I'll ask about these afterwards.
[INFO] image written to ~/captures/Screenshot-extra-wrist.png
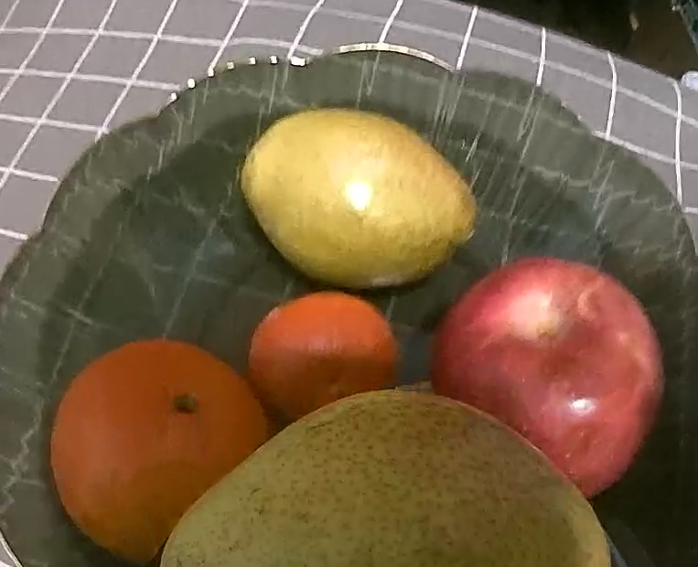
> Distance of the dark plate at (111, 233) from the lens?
195 millimeters
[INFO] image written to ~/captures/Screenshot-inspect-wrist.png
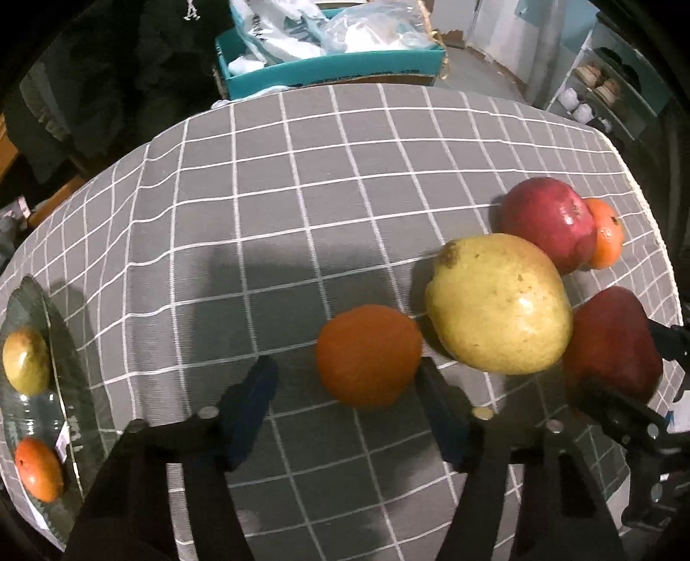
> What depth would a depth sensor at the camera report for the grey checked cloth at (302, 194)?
159 millimeters
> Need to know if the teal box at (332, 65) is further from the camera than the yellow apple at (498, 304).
Yes
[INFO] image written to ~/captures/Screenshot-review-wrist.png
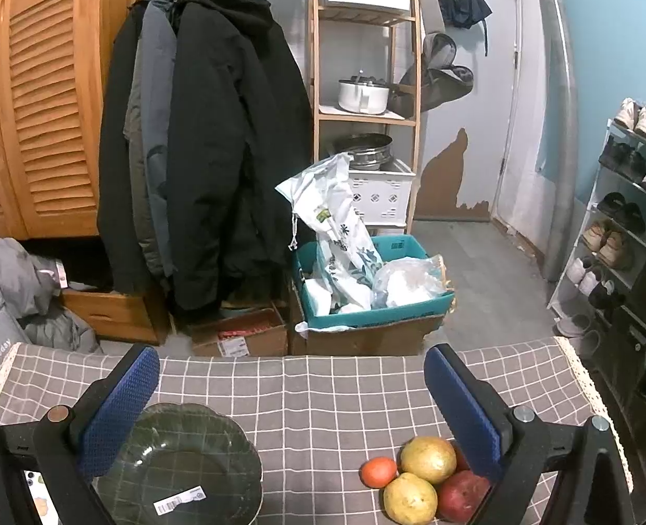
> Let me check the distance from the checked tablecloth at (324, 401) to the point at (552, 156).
1816 millimeters
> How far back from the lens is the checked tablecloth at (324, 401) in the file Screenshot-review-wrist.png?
456 millimeters
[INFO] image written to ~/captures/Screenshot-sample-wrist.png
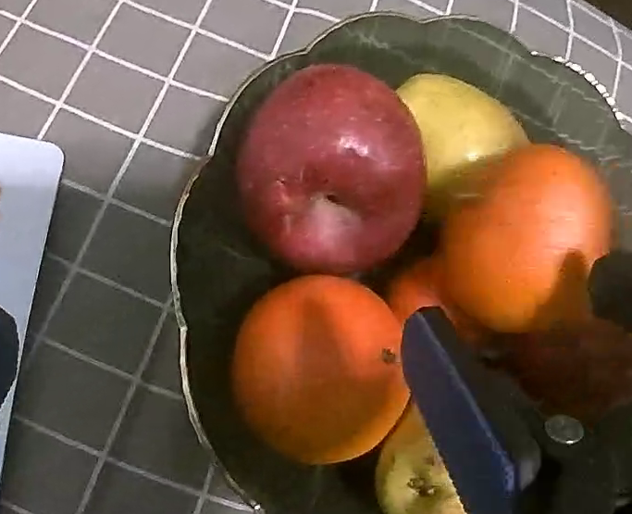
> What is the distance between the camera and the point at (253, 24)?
265 millimeters
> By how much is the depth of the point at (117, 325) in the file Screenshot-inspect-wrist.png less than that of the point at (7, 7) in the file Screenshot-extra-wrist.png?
172 millimeters
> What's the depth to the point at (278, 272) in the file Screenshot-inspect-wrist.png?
142 millimeters
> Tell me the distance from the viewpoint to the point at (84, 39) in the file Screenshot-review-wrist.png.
427 millimeters
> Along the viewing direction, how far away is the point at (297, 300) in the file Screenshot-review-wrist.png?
750 millimeters
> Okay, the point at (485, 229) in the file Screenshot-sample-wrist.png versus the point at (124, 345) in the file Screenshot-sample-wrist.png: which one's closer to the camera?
The point at (485, 229) in the file Screenshot-sample-wrist.png
